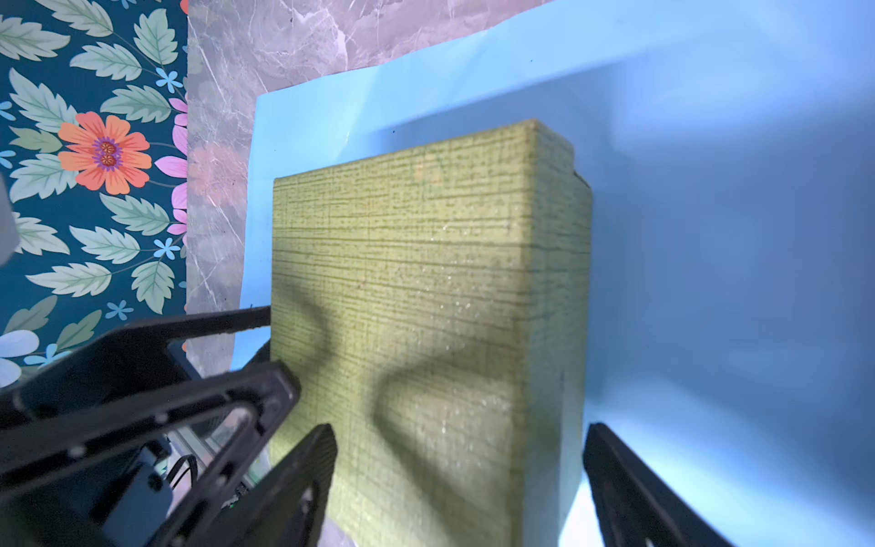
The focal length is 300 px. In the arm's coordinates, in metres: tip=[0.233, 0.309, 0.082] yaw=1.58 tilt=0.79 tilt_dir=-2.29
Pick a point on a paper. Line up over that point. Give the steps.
Paper: pixel (709, 105)
Going straight down, the gripper lands at: (455, 438)
Offset right in the image ≈ 0.066 m
Offset up in the image ≈ 0.105 m
Image right, in the arm's axes = (cos(yaw), sin(yaw)) = (cos(1.58), sin(1.58)) = (-0.009, 1.000)
Image up, in the arm's axes = (-sin(yaw), cos(yaw)) = (-1.000, -0.009)
Move = offset right × image right + offset up × image up = 0.066 × (-0.009, 1.000) + 0.105 × (-1.000, -0.009) = (-0.106, 0.065) m
New position = tip + move = (0.233, 0.309) + (-0.106, 0.065) = (0.127, 0.374) m
Distance to move = √((-0.106)² + 0.065²) = 0.124 m
Lined up already (within 0.02 m)? 0.124 ≥ 0.02, so no
